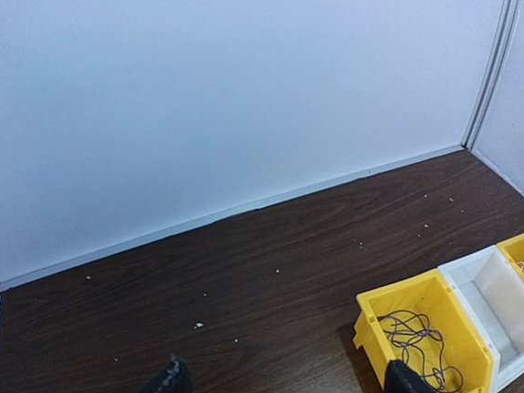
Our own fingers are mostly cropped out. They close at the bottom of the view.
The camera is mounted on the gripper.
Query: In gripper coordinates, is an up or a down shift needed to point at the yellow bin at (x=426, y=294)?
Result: down
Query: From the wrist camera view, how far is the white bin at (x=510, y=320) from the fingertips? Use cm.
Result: about 42.9 cm
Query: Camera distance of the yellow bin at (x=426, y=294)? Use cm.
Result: about 37.2 cm
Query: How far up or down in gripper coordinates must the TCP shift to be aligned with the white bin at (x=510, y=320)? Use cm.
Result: down by 19.5 cm
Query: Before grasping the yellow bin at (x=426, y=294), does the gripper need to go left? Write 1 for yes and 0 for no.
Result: 0
